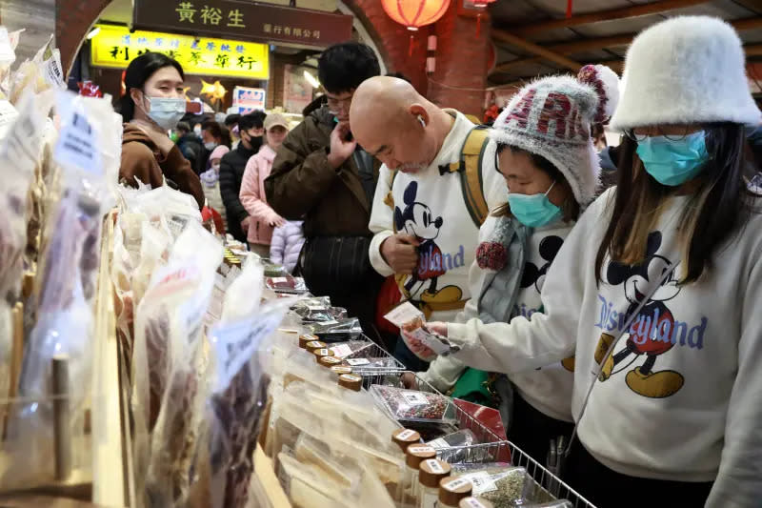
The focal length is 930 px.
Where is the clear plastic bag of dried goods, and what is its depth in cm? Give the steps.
Position in the image: (172, 362)
Endpoints: (155, 501), (191, 221)
Size in pixels = √((191 - 155)² + (501 - 221)²) = 282 px
Actual size ≈ 35.1 cm
Depth = focal length × actual size / size in pixels = 930 × 35.1 / 282 = 115.8 cm
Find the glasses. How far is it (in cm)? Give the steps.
Position in the image: (664, 132)
Endpoints: (625, 134), (700, 130)
Size in pixels = √((700 - 625)² + (134 - 130)²) = 75 px
Actual size ≈ 14.2 cm
Depth = focal length × actual size / size in pixels = 930 × 14.2 / 75 = 176.1 cm
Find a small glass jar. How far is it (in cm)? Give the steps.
Position in the image: (412, 468)
Endpoints: (408, 503), (420, 444)
Size in pixels = √((420 - 408)² + (503 - 444)²) = 60 px
Actual size ≈ 8.9 cm
Depth = focal length × actual size / size in pixels = 930 × 8.9 / 60 = 137.9 cm
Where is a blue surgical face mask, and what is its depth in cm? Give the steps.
Position in the image: (673, 157)
Endpoints: (640, 159), (708, 155)
Size in pixels = √((708 - 640)² + (159 - 155)²) = 68 px
Actual size ≈ 12.8 cm
Depth = focal length × actual size / size in pixels = 930 × 12.8 / 68 = 175.1 cm
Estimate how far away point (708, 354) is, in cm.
168.5
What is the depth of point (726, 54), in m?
1.731
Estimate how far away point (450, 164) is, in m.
2.458
